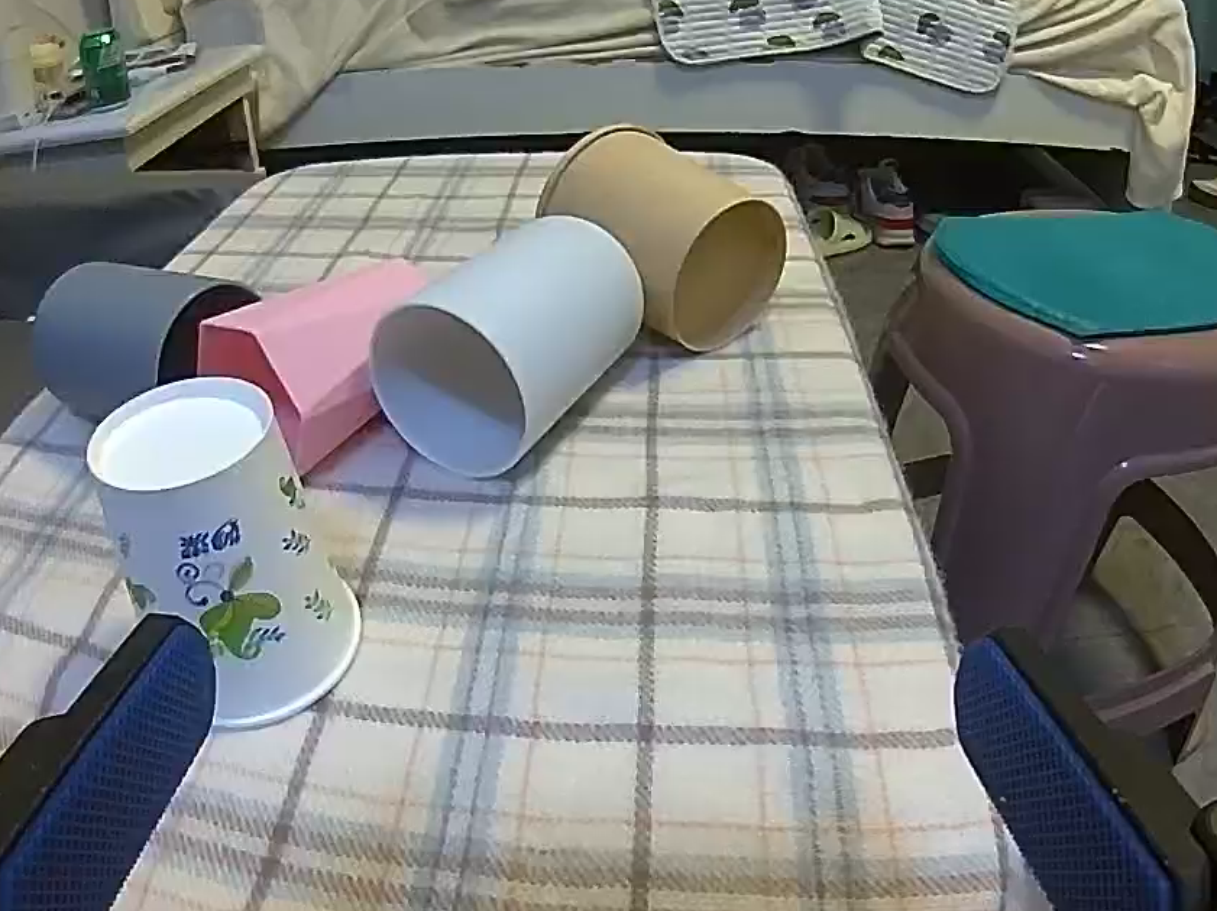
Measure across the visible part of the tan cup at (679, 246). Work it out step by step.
True span: about 11.3 cm
Endpoints: (558, 172), (768, 300)
Span in pixels = sqrt((768 - 558)^2 + (300 - 172)^2) = 246 px
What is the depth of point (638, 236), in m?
0.37
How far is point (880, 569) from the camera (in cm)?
27.5
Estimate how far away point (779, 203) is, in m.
0.56
